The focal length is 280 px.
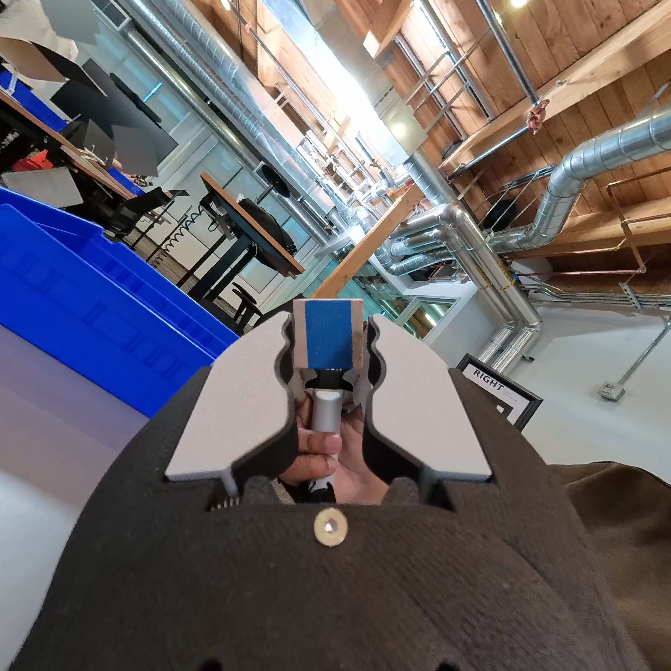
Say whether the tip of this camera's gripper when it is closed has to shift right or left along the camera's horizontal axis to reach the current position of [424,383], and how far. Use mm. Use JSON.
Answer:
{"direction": "right", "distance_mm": 29}

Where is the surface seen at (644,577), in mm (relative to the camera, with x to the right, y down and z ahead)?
(291, 228, 265)

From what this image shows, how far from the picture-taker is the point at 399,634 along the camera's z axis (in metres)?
0.04

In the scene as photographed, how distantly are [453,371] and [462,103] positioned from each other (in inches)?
141.46

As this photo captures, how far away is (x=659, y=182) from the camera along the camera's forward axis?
210.4cm

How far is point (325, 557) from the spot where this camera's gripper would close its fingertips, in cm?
10.8

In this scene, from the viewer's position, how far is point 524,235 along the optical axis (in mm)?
2378

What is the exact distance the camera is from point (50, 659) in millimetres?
39

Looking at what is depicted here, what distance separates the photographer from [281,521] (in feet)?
0.17

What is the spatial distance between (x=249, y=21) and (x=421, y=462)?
224.00 inches

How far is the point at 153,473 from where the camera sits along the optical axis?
62 mm

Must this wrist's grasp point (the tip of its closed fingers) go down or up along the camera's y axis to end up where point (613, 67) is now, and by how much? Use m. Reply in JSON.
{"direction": "up", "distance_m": 1.450}

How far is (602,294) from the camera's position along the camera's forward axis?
2546 mm

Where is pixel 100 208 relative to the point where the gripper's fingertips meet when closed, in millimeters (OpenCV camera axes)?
(-2197, -1182, 2489)

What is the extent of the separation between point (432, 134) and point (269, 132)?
280.0 centimetres

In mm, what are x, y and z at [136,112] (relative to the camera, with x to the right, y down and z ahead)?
(-3380, -3777, 4772)

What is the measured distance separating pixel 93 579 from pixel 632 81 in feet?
10.19

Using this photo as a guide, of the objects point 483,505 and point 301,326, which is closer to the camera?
point 483,505

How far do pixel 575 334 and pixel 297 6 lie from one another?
3.60m

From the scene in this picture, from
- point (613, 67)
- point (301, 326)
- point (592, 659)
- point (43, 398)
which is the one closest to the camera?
point (592, 659)

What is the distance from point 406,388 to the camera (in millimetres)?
84

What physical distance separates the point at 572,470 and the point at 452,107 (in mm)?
3484

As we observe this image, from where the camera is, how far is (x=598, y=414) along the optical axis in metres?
2.14

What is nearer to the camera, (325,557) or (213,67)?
(325,557)

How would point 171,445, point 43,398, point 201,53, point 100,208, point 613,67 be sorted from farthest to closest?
point 201,53, point 100,208, point 613,67, point 43,398, point 171,445

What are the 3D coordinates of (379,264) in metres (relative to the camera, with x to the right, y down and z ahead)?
(0.713, -1.162, 4.578)

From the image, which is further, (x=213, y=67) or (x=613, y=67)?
(x=213, y=67)
